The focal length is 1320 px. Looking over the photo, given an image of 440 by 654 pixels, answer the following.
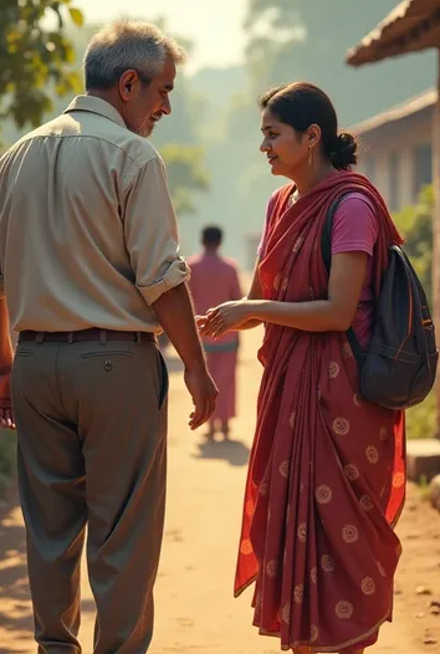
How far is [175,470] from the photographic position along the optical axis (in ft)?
33.1

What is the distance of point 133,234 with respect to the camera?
12.8 feet

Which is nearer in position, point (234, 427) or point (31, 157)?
point (31, 157)

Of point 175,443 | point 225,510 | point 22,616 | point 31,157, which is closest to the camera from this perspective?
point 31,157

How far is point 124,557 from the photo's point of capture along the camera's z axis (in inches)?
159

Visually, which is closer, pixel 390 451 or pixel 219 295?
pixel 390 451

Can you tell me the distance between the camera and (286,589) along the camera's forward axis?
4.16m

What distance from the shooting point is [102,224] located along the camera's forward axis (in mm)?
3917

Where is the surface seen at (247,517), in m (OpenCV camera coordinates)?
(0.09, 0.64, 4.42)

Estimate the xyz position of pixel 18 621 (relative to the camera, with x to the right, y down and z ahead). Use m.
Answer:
(-0.89, 1.30, 5.84)

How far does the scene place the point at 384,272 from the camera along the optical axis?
166 inches

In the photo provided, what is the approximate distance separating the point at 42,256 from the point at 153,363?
0.47m

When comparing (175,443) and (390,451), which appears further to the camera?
(175,443)

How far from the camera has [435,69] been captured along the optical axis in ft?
197

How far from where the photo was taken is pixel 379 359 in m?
4.07

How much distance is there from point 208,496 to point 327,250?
195 inches

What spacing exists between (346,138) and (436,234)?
18.5 feet

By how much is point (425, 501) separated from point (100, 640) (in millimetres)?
4385

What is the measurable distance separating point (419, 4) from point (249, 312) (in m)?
4.43

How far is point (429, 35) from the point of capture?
29.3 ft

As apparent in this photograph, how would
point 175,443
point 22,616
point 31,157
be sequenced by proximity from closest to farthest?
point 31,157
point 22,616
point 175,443

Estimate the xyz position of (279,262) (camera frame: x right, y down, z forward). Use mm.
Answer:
(192, -208, 4283)

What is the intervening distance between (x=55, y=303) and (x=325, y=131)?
1.05 meters
